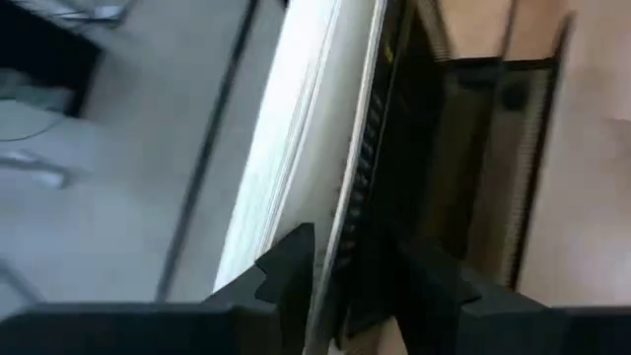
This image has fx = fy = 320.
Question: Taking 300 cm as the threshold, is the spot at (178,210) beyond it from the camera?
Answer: no

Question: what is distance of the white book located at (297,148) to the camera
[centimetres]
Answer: 10.4 cm

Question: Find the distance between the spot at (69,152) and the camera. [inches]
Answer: 79.6 in

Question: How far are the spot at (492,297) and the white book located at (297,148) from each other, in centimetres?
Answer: 6.8 cm

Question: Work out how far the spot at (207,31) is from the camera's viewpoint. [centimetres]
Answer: 165.5 cm

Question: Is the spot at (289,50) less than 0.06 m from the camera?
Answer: no

